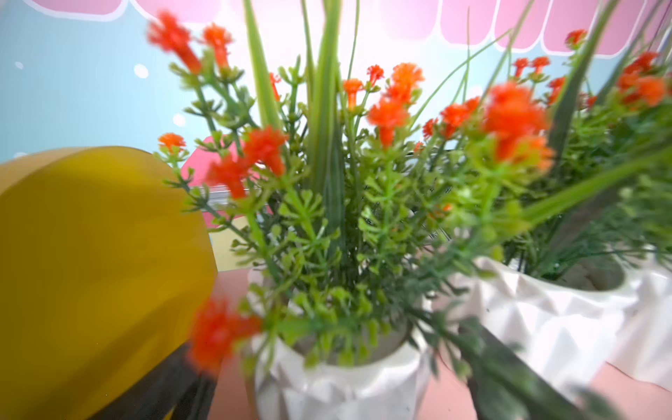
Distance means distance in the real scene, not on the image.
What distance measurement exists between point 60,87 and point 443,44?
0.546 m

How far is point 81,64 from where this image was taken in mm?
298

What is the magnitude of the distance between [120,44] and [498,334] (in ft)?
1.577

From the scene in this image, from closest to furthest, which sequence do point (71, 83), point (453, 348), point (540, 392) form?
1. point (540, 392)
2. point (453, 348)
3. point (71, 83)

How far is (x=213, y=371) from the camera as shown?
80mm

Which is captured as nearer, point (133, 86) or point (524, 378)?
point (524, 378)

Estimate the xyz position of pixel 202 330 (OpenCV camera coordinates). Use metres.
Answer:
(-0.044, 0.038, 0.075)

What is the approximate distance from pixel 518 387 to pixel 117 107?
0.472 m

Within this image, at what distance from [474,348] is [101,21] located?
468mm

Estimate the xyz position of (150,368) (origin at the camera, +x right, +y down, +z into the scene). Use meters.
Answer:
(-0.112, 0.091, 0.139)

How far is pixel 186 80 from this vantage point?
64mm

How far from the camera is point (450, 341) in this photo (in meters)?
0.086

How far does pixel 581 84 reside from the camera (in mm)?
93

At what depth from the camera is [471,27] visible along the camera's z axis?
380 mm

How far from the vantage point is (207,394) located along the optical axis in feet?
0.287

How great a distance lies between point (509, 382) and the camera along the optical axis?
64mm

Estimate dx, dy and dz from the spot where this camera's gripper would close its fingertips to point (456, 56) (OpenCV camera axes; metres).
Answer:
(0.198, -0.284, 0.301)

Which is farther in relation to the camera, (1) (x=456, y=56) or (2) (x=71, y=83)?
(1) (x=456, y=56)

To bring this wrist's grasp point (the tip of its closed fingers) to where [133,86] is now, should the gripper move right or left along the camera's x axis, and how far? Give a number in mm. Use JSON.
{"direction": "left", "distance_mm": 281}

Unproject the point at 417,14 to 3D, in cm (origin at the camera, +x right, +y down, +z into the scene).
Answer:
(11.8, -27.0, 35.7)

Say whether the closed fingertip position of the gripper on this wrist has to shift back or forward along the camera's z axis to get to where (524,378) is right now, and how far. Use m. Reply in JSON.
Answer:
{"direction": "back", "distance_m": 0.033}

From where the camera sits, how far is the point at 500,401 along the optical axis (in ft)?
0.224

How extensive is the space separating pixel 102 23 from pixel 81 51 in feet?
0.144

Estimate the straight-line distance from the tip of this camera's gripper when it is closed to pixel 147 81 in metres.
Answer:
0.401

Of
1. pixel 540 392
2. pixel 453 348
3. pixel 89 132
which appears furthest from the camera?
pixel 89 132

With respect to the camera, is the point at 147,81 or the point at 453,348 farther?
the point at 147,81

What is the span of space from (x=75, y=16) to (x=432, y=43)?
1.565 ft
